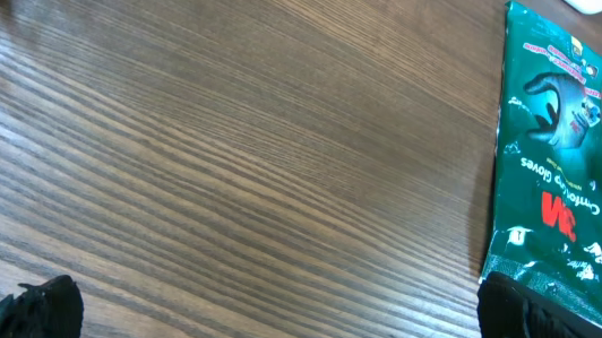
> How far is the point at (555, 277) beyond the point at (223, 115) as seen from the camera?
0.08 m
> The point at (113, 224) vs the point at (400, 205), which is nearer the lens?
the point at (113, 224)
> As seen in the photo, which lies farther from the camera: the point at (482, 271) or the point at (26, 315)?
the point at (482, 271)
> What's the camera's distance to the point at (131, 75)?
0.22 m
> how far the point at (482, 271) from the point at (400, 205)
0.09 m
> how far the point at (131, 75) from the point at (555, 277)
0.36 m
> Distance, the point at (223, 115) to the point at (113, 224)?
0.09 m
